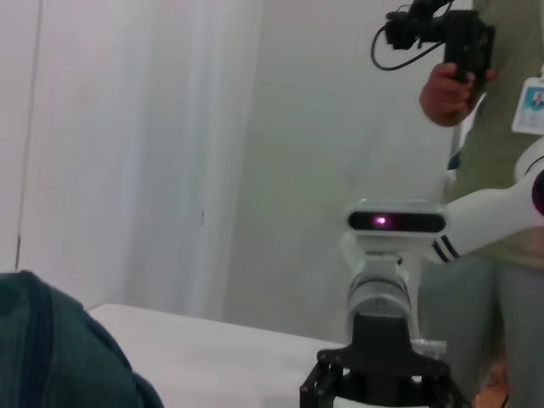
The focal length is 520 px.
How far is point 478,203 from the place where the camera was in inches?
24.52

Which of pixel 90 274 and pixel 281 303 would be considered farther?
pixel 281 303

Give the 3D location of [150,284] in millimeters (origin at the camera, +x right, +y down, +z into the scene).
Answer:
(-253, 171, 1138)

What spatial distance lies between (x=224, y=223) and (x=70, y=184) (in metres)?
0.862

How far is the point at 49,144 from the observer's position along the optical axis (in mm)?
700

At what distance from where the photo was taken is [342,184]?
1.714 meters

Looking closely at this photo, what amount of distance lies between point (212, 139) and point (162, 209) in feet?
1.042

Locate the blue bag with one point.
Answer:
(50, 357)

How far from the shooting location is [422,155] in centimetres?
173.4

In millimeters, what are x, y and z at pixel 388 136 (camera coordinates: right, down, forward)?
(401, -232, 1716)

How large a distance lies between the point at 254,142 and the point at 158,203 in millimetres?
651

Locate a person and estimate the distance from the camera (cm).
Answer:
[501, 169], 96.7 cm

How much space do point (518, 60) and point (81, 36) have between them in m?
0.738

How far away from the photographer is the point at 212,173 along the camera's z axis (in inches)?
55.95

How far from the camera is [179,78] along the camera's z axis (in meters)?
1.082

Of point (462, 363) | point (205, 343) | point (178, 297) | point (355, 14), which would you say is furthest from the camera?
point (355, 14)

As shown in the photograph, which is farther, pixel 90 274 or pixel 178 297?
pixel 178 297

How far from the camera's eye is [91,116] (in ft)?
2.574

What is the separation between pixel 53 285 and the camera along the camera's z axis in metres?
0.776
